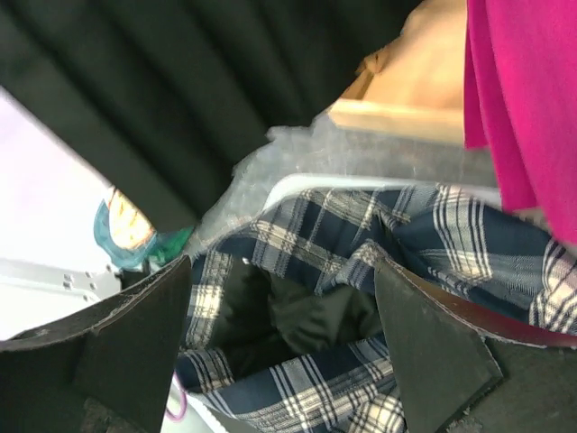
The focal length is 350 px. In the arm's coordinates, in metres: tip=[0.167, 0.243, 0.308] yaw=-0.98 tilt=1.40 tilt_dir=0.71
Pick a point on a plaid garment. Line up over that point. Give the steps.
Plaid garment: pixel (323, 239)
Spot straight below the gripper: (444, 348)
Gap right in the image ≈ -0.086 m
Gap up in the image ≈ 0.113 m
Image right, in the arm's axes = (cos(yaw), sin(yaw)) = (cos(-0.98), sin(-0.98)) = (0.557, -0.830)
Image up, in the arm's axes = (-sin(yaw), cos(yaw)) = (0.830, 0.557)
Move = gap right × image right + gap up × image up = -0.086 × (0.557, -0.830) + 0.113 × (0.830, 0.557) = (0.046, 0.134) m
Target = tip + move = (0.167, 0.243) + (0.046, 0.134) = (0.213, 0.377) m
Length of the move = √(0.046² + 0.134²) = 0.142 m
Already lined up (within 0.02 m)? 0.142 ≥ 0.02, so no
